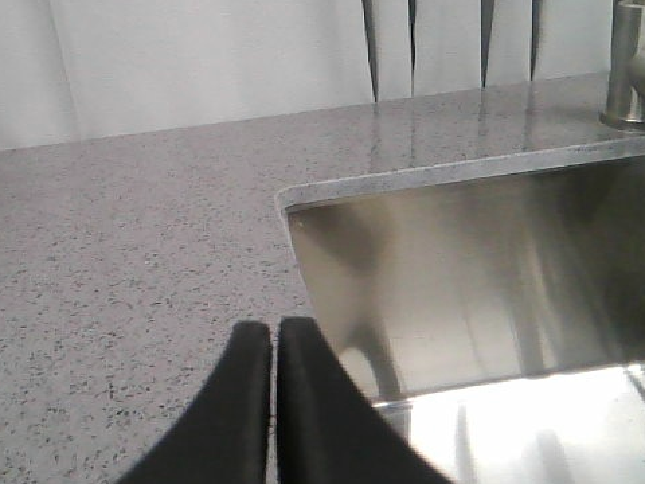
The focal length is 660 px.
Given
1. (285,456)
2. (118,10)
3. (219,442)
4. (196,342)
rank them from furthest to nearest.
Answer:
(118,10), (196,342), (285,456), (219,442)

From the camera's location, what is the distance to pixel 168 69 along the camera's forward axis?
596 millimetres

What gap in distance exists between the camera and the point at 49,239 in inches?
16.14

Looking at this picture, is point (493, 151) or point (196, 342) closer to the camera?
point (196, 342)

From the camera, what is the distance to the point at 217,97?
61.6 cm

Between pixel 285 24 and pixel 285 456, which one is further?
pixel 285 24

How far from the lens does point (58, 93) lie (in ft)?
1.921

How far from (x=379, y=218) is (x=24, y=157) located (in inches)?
11.87

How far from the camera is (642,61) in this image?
1.632ft

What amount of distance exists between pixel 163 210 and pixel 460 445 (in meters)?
0.299

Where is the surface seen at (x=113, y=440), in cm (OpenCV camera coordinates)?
(-8.2, 7.7, 26.0)

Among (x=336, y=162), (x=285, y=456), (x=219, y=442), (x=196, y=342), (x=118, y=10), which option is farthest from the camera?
(x=118, y=10)

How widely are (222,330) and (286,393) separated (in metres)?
0.223

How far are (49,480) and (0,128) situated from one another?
1.443ft

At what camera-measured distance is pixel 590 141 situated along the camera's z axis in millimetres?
508

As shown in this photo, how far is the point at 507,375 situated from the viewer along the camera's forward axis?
603 millimetres

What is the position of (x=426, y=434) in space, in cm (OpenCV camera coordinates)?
(7.4, 13.7, 49.2)

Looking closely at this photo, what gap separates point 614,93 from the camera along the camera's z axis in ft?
1.733

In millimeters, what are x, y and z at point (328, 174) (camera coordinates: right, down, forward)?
(5, -49, 479)

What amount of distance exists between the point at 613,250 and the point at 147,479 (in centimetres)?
55.0

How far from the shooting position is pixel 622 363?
24.16 inches

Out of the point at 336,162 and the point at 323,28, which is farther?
the point at 323,28

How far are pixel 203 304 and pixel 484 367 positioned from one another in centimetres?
33.3
